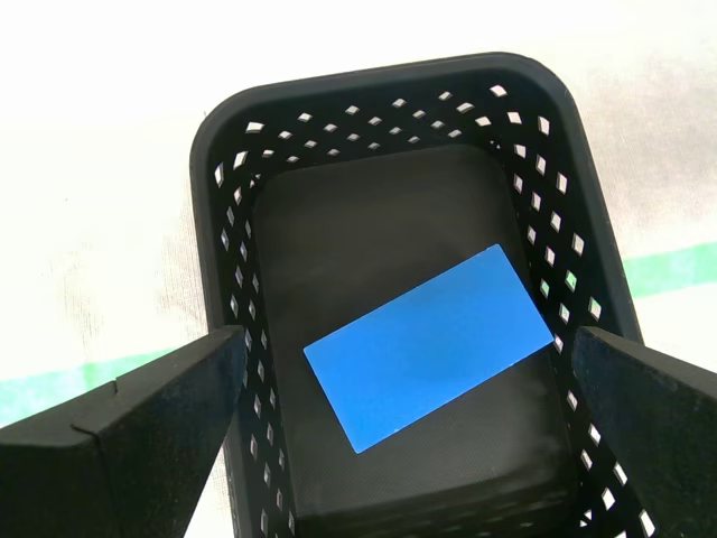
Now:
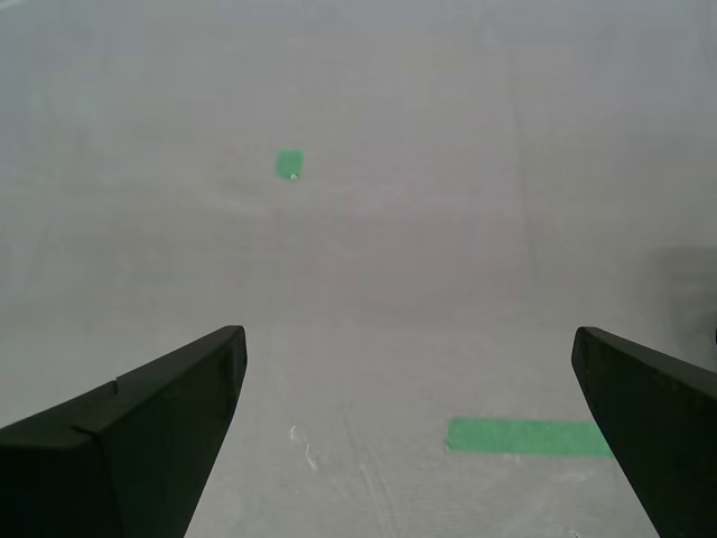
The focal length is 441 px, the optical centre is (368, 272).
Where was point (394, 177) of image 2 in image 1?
out of view
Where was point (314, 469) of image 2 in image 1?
out of view
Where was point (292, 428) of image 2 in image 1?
out of view
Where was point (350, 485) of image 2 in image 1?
out of view
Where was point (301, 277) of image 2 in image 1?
out of view
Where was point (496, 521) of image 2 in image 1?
out of view
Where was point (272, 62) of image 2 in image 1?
out of view
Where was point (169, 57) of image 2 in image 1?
out of view
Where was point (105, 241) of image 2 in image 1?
out of view
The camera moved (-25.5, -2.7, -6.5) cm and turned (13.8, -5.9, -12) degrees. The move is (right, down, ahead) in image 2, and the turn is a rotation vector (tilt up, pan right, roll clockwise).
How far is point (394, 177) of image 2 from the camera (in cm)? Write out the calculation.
Match in image 1: out of view, so can't triangulate
Depth ~ 32.0 cm
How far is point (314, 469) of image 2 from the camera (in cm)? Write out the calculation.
Match in image 1: out of view, so can't triangulate
Depth ~ 24.6 cm
